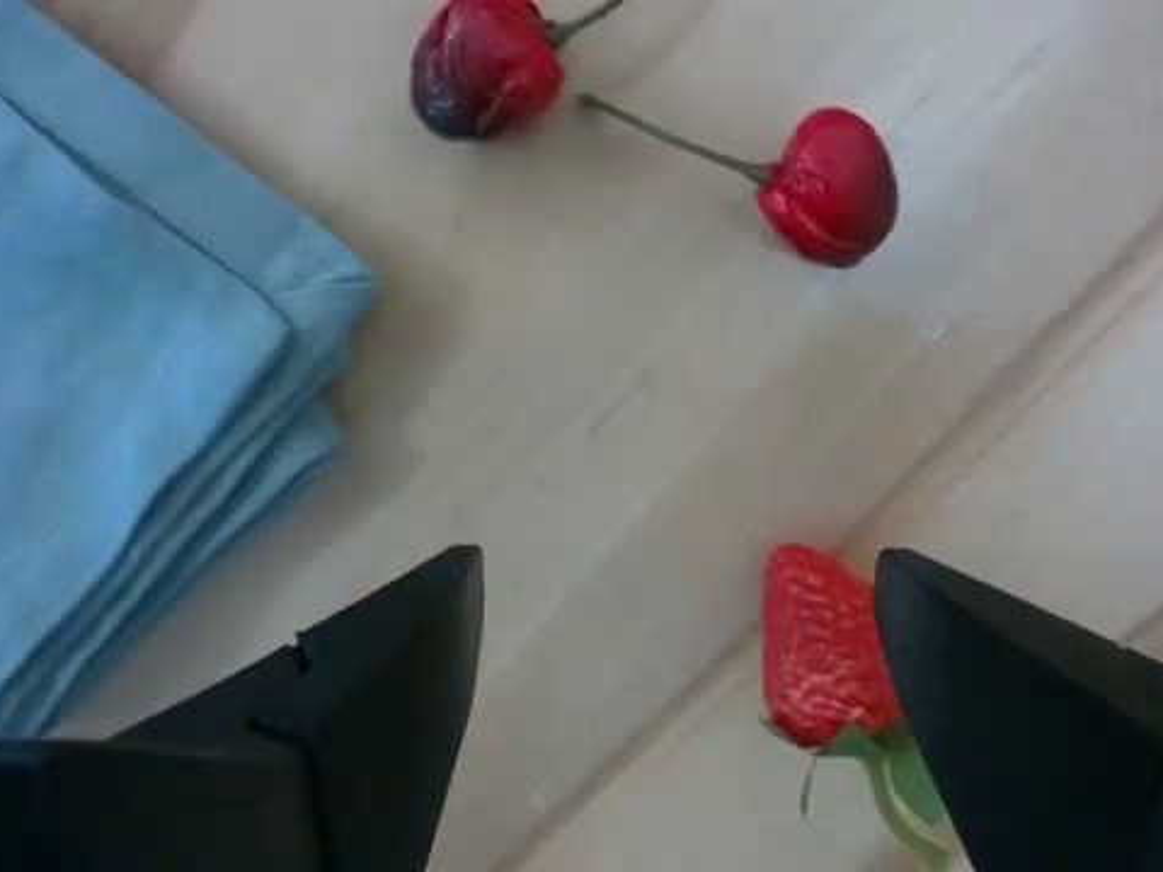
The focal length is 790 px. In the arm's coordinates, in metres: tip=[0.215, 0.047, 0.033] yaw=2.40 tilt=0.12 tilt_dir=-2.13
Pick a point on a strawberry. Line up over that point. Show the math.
Strawberry: at (817, 643)
Spot straight below the gripper: (670, 499)
Offset right in the image ~ 0.024 m
Offset up in the image ~ -0.017 m
Image right, in the arm's axes = (cos(yaw), sin(yaw)) = (cos(2.40), sin(2.40)) = (-0.737, 0.675)
Image up, in the arm's axes = (-sin(yaw), cos(yaw)) = (-0.675, -0.737)
Move = offset right * image right + offset up * image up = 0.024 * (-0.737, 0.675) + (-0.017) * (-0.675, -0.737) = (-0.006, 0.029) m
Goal = tip + move = (0.215, 0.047) + (-0.006, 0.029) = (0.209, 0.076) m
Distance to move = sqrt((-0.006)**2 + 0.029**2) = 0.030 m
Lined up to begin with (within 0.02 m)? 0.030 >= 0.02, so no
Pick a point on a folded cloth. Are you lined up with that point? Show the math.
Folded cloth: at (35, 364)
Spot straight below the gripper: (670, 499)
Offset right in the image ~ -0.108 m
Offset up in the image ~ 0.027 m
Image right, in the arm's axes = (cos(yaw), sin(yaw)) = (cos(2.40), sin(2.40)) = (-0.737, 0.675)
Image up, in the arm's axes = (-sin(yaw), cos(yaw)) = (-0.675, -0.737)
Move = offset right * image right + offset up * image up = -0.108 * (-0.737, 0.675) + 0.027 * (-0.675, -0.737) = (0.061, -0.093) m
Goal = tip + move = (0.215, 0.047) + (0.061, -0.093) = (0.276, -0.046) m
Distance to move = sqrt(0.061**2 + (-0.093)**2) = 0.111 m
Lined up (within 0.02 m)? 0.111 >= 0.02, so no
